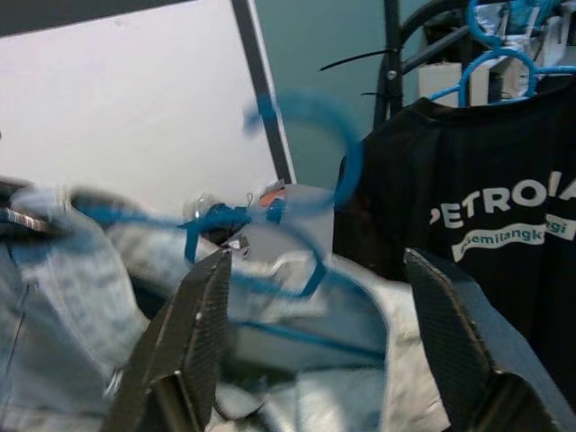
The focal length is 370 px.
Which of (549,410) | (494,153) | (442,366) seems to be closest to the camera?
(549,410)

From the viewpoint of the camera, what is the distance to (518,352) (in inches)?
2.74

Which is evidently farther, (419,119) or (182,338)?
(419,119)

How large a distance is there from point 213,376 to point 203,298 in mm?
18

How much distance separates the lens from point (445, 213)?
426 millimetres

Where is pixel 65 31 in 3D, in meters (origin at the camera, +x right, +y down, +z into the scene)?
(-0.511, -0.402, 0.836)

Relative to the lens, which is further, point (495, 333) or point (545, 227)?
point (545, 227)

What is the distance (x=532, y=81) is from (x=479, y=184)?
0.114 metres

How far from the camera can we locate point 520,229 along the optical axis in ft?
1.395

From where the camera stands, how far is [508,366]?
0.067 metres

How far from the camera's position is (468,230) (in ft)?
1.425

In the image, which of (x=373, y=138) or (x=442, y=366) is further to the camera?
(x=373, y=138)

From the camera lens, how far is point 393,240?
1.486ft

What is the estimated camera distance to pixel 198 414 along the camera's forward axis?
75mm

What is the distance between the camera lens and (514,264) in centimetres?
44.5

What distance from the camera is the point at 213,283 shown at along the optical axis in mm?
92

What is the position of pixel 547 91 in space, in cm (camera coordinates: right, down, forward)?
(25.3, -11.4, 35.9)

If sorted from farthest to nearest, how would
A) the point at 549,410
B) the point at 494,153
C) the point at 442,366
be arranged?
the point at 494,153
the point at 442,366
the point at 549,410

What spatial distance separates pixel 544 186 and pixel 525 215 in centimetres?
3.8

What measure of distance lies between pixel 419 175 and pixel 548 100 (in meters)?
0.138

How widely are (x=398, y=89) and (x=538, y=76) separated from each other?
143mm

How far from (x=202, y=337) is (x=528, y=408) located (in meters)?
0.063

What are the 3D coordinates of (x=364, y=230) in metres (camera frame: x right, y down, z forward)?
(0.095, 0.028, 0.455)
